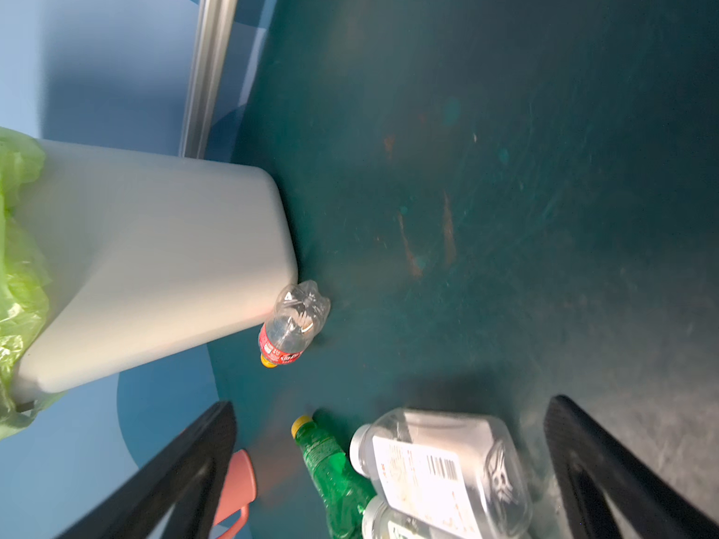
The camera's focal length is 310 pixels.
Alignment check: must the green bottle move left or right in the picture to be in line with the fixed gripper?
right
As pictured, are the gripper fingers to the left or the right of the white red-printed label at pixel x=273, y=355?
right
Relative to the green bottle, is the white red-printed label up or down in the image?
up
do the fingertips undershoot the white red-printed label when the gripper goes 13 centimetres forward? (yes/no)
yes
